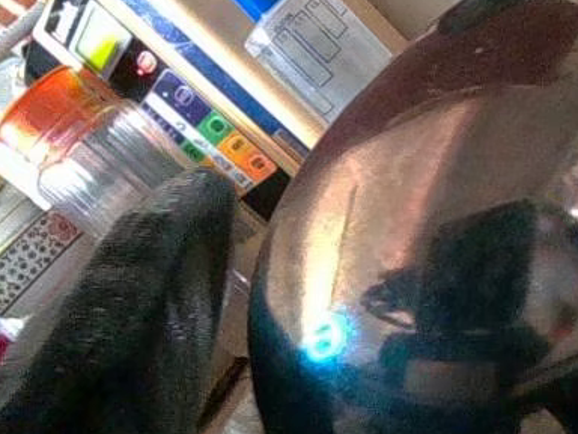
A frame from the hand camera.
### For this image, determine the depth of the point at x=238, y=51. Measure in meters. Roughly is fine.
0.37

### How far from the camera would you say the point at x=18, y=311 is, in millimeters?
486

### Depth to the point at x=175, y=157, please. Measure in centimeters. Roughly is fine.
45

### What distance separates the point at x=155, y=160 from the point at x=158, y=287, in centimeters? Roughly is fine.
38

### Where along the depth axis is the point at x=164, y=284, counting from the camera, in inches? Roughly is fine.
3

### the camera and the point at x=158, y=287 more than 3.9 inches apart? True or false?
false

